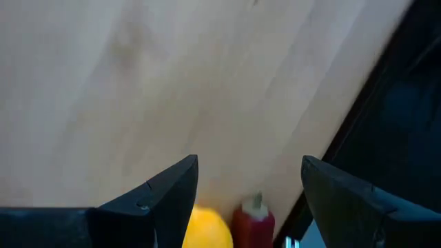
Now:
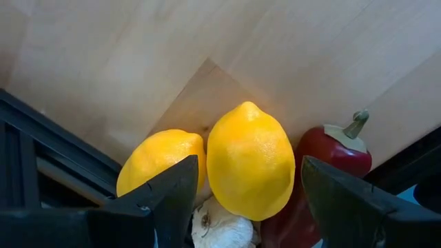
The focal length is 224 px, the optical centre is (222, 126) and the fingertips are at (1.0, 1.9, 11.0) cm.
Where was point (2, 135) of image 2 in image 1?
out of view
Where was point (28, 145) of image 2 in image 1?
out of view
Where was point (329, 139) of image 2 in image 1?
[245, 215]
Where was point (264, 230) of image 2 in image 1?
out of view
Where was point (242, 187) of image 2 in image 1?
out of view
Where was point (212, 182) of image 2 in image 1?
out of view
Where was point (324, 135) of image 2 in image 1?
[242, 213]
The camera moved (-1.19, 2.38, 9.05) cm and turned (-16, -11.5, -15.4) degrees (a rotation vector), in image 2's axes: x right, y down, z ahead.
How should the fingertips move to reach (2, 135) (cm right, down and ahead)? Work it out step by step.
Match in image 1: out of view, so can't triangulate
Depth by eye ≈ 15.2 cm
Right of the camera ≈ -15.1 cm
Down from the camera ≈ 0.6 cm
Offset = (right, down, depth) − fingertips = (-15.1, 0.6, 15.2) − (1.0, 1.9, 11.0) = (-16.1, -1.3, 4.2) cm
Between the fingers? no
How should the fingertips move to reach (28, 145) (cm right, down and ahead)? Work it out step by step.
Match in image 1: out of view, so can't triangulate
Depth by eye ≈ 15.9 cm
Right of the camera ≈ -14.0 cm
Down from the camera ≈ 1.4 cm
Offset = (right, down, depth) − fingertips = (-14.0, 1.4, 15.9) − (1.0, 1.9, 11.0) = (-15.0, -0.5, 4.9) cm
Between the fingers? no
